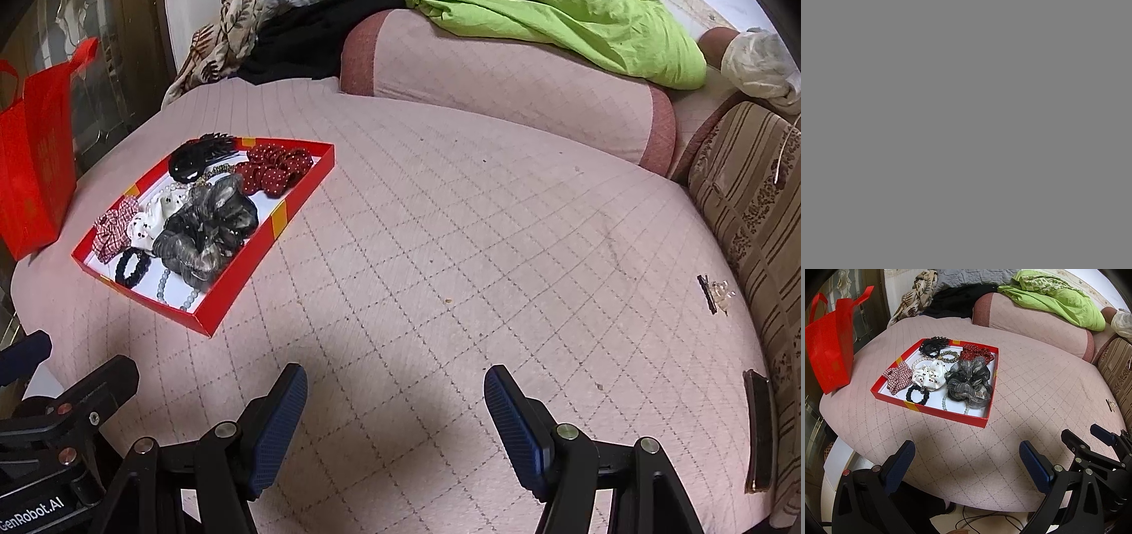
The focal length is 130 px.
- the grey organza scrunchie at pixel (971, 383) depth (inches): 9
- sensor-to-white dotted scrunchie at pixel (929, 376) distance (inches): 9
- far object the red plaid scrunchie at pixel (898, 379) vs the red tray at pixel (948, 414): red plaid scrunchie
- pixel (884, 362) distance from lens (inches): 13
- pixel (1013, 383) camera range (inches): 12
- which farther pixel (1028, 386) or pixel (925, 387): pixel (1028, 386)
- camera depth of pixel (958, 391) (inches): 8
